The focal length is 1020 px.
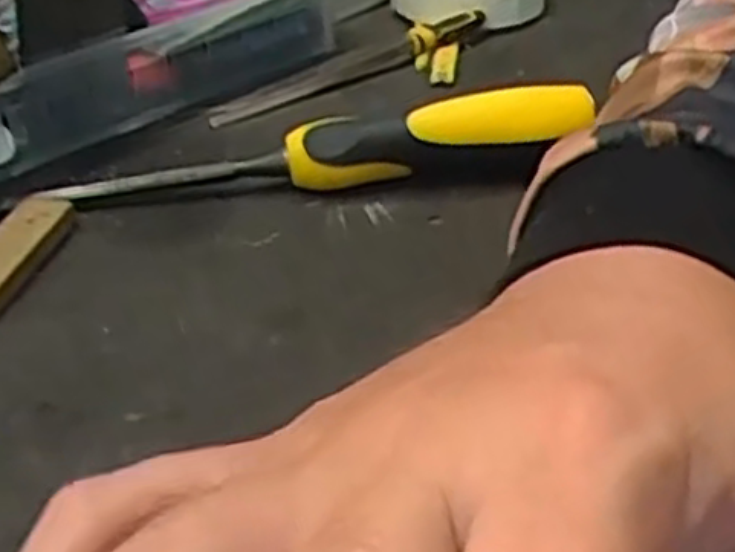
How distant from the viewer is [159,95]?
475 millimetres

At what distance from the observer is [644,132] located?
0.235 metres

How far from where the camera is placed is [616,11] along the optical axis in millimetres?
579

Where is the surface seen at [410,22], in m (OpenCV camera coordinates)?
(0.024, -0.140, 0.561)

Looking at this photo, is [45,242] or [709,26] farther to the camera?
[45,242]

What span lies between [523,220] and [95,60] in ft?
0.821

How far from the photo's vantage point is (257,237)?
15.46 inches

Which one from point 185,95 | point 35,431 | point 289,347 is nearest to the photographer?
point 35,431

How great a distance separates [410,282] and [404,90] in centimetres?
17.3

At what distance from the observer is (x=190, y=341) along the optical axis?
13.40 inches

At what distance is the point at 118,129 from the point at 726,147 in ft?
1.025

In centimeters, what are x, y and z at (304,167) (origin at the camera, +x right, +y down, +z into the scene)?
(-2.5, -4.3, 40.9)

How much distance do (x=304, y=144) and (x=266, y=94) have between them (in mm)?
87

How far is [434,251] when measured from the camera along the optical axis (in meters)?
0.389

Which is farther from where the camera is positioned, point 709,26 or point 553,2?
point 553,2

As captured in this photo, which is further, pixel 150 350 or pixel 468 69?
pixel 468 69

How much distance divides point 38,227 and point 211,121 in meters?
0.114

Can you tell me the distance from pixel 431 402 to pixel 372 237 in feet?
0.830

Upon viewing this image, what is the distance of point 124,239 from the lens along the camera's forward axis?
0.399 m

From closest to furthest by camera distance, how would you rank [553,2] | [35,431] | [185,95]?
[35,431]
[185,95]
[553,2]

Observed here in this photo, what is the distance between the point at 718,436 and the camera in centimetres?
13.9

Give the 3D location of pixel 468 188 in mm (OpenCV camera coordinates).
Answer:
(41, -35, 411)

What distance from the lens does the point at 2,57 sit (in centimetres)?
37.5
